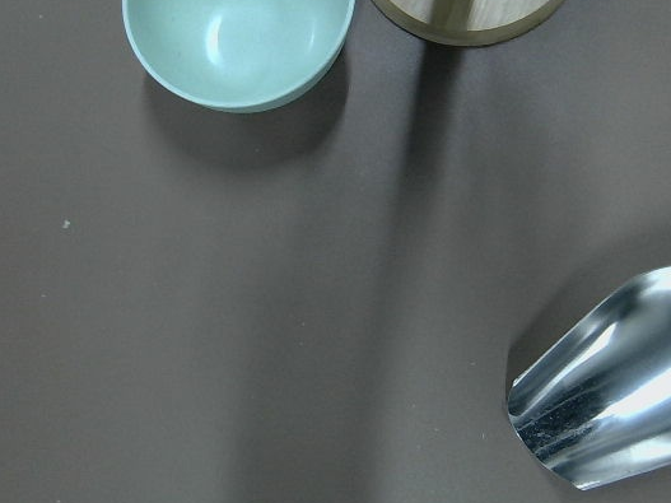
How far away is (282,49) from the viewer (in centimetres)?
37.5

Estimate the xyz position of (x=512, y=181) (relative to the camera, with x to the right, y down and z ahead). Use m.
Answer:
(0.109, -0.043, 0.359)

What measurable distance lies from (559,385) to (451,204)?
12.2cm

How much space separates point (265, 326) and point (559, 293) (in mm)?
180

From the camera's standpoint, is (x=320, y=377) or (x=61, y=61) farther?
(x=61, y=61)

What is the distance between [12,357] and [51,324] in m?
0.033

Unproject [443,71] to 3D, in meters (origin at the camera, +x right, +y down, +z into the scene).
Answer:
(0.069, -0.114, 0.370)

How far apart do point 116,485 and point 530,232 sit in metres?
0.298

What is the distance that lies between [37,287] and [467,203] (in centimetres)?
28.1

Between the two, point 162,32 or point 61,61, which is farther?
point 61,61

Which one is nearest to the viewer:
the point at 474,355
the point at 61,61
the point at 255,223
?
the point at 474,355

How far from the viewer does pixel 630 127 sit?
35.4cm

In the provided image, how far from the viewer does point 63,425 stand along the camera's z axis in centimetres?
37.6

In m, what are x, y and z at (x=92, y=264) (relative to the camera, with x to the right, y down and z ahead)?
(-0.157, 0.008, 0.384)

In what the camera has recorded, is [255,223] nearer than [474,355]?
No

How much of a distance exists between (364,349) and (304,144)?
0.135 m

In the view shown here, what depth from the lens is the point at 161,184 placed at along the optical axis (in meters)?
0.384

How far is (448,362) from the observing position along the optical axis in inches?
13.90

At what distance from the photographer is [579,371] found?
1.074 ft

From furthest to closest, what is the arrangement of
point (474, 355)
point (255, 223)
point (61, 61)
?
point (61, 61) > point (255, 223) > point (474, 355)

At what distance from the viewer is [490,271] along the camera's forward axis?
1.165ft

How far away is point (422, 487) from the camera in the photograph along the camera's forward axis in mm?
348

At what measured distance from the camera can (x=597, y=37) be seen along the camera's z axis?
362 millimetres
